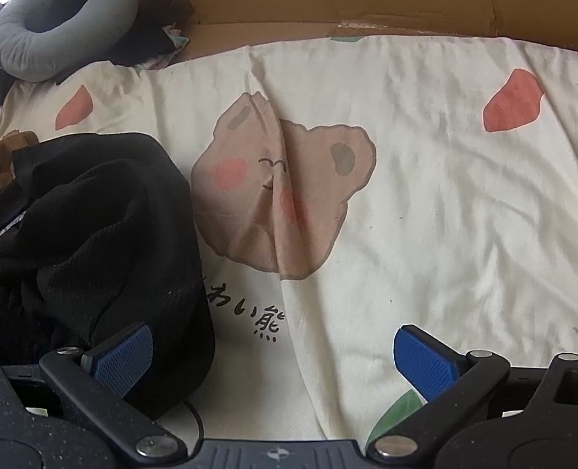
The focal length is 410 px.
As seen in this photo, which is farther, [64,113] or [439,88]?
[64,113]

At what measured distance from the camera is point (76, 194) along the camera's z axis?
259 mm

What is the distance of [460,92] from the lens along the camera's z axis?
336 mm

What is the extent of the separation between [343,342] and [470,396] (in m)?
0.194

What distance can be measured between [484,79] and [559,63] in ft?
0.273

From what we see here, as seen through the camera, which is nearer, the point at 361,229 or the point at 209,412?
the point at 209,412

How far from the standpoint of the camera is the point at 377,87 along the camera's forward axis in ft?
1.234

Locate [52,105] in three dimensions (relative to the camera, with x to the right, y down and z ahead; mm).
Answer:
(-371, -203, 537)

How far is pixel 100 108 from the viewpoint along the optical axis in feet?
1.720

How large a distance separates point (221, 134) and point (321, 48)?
0.157 m

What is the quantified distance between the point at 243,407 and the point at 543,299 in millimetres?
215

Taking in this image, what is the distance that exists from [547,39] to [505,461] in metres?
0.438

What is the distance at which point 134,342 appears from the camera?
0.369 feet

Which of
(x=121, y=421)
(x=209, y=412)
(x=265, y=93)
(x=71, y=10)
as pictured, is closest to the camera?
(x=121, y=421)

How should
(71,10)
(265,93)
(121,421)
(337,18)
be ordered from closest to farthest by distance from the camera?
(121,421) → (265,93) → (337,18) → (71,10)

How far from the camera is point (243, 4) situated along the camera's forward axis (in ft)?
1.836

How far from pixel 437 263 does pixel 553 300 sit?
3.42 inches

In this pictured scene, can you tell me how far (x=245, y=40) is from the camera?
55.9 centimetres

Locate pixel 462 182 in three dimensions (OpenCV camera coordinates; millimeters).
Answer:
(134, -40, 291)

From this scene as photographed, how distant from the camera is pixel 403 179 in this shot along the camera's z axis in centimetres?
31.3

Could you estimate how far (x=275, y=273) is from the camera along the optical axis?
312mm

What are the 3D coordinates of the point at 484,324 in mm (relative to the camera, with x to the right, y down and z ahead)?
(124, 57, 233)

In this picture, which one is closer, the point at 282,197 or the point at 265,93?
the point at 282,197
